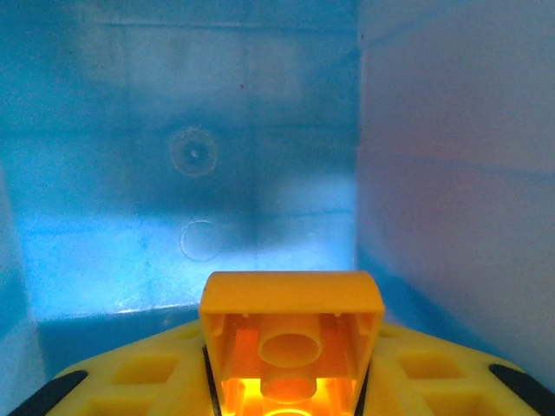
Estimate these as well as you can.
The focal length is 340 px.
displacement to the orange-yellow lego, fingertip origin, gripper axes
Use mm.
To get to the orange-yellow lego: 0 mm to the right, 22 mm up and 19 mm back.
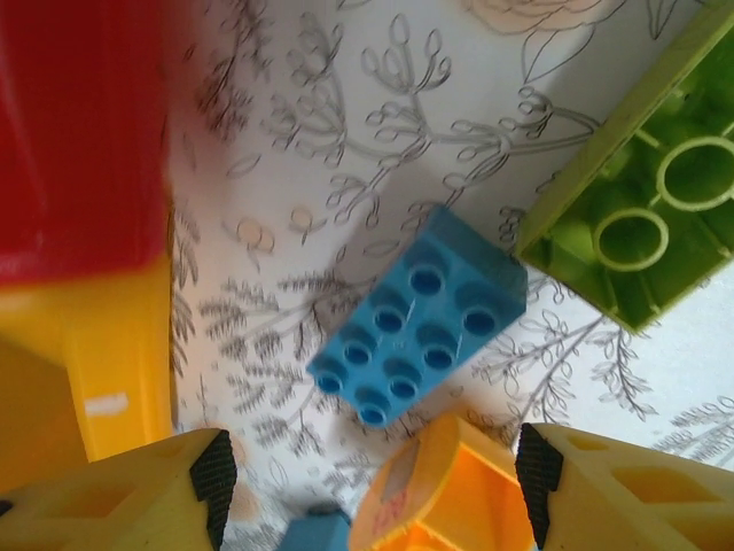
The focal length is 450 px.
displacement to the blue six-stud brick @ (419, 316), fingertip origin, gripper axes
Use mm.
To get to the blue six-stud brick @ (419, 316): 12 mm to the right, 13 mm up and 31 mm forward.
